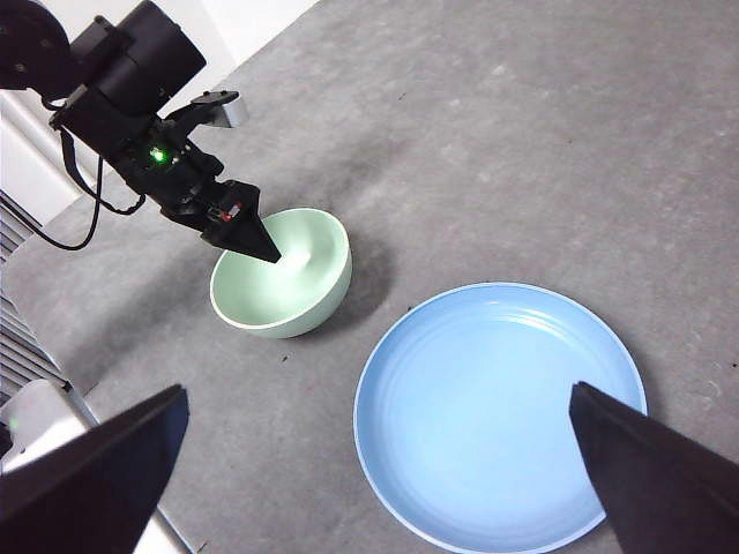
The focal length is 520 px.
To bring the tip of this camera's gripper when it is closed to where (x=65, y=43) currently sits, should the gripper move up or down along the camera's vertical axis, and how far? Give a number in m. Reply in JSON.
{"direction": "up", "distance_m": 0.177}

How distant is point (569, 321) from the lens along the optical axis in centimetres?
39.2

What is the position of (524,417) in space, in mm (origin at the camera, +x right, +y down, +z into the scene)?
(103, 101, 370)

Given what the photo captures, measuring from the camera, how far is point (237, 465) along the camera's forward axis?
1.380 ft

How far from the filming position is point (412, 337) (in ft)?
1.387

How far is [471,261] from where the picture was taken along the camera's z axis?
18.45 inches

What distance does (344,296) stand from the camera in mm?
464

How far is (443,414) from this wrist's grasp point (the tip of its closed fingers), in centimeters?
27.8

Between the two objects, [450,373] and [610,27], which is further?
[610,27]

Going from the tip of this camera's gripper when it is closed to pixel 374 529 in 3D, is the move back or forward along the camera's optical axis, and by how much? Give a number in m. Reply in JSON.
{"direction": "forward", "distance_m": 0.237}

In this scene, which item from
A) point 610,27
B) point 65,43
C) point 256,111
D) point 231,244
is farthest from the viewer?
point 256,111

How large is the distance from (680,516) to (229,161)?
675 mm

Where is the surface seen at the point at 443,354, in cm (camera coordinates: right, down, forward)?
(5.2, 6.3, 41.3)

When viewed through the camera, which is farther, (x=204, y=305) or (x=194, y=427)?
(x=204, y=305)

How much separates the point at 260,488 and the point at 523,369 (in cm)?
22.1

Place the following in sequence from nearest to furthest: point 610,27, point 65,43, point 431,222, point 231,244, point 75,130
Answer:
point 65,43 < point 75,130 < point 231,244 < point 431,222 < point 610,27

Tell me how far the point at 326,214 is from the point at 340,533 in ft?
0.882

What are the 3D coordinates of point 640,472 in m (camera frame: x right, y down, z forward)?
(0.047, 0.035, 0.094)

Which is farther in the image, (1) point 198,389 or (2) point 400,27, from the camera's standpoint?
(2) point 400,27

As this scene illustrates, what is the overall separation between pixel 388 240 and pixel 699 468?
17.29 inches

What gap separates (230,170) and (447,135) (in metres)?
0.283

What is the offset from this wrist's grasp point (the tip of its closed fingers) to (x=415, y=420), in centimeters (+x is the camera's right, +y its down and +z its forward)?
(2.6, 7.9, 26.6)

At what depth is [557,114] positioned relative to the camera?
1.789 feet

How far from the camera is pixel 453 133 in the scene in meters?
0.580

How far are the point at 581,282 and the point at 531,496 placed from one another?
17.4 cm

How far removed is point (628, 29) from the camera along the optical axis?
1.942 ft

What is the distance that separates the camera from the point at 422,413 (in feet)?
1.285
